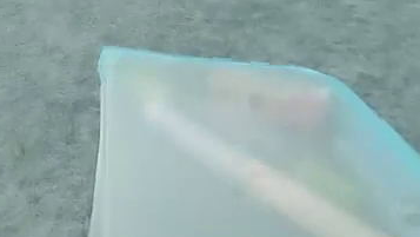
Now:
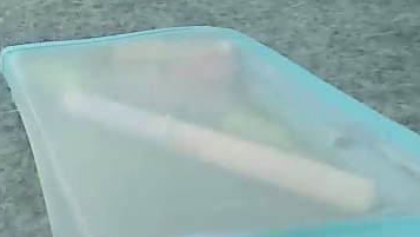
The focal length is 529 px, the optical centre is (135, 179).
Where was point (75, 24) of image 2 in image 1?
[185, 37]
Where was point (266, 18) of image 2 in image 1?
[381, 51]
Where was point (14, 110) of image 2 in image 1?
hidden
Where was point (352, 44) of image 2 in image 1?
out of view
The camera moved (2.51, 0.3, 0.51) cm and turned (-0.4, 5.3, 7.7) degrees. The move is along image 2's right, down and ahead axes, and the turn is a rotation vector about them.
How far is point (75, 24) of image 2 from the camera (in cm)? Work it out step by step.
In image 1: (185, 37)
Lens distortion: small
Without the rotation = (185, 37) rotated by (0.4, -5.3, -7.7) degrees = (116, 31)
Disparity in x = 116 − 75 = 41 px
Pixels from centre = 116 − 135 = -19 px
Depth = (focal length × move right − pixels from centre × move ahead) ÷ disparity = (529 × 2.51 − (-19) × 0.51) ÷ 41 = (1327.79 − (-9.69)) ÷ 41 = 1337.48 ÷ 41 = 32.6 cm
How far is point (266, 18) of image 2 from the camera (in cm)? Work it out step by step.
In image 1: (381, 51)
Lens distortion: small
Without the rotation = (381, 51) rotated by (0.4, -5.3, -7.7) degrees = (306, 24)
Disparity in x = 306 − 266 = 40 px
Pixels from centre = 306 − 135 = 171 px
Depth = (focal length × move right − pixels from centre × move ahead) ÷ disparity = (529 × 2.51 − 171 × 0.51) ÷ 40 = (1327.79 − 87.21) ÷ 40 = 1240.58 ÷ 40 = 31.0 cm
